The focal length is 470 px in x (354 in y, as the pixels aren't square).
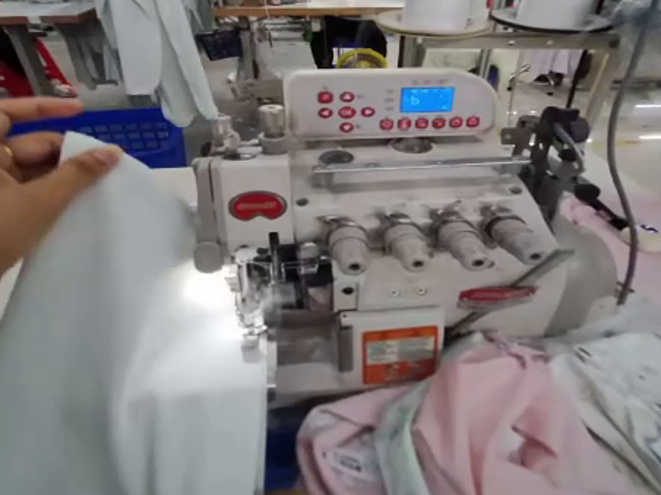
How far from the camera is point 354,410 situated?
369 millimetres

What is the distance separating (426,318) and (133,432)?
18.4cm

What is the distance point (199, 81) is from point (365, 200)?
0.85 metres

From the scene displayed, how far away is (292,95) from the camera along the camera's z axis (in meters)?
0.30

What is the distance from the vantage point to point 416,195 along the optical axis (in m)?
0.30

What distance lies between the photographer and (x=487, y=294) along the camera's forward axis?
0.36 metres

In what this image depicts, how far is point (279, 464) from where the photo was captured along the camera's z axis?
41.9 centimetres

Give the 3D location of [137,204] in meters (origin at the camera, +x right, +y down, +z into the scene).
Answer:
(-0.116, -0.035, 0.286)

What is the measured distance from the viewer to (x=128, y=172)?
0.28 meters

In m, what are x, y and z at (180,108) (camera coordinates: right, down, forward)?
(-0.343, -0.407, 0.995)

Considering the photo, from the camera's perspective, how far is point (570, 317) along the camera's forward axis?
41.7 cm

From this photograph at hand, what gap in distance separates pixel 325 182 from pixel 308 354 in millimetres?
162

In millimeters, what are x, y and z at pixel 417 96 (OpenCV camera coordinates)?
(62, -140, 308)

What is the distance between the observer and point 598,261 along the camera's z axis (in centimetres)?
38.1

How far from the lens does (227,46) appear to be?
198.8 cm
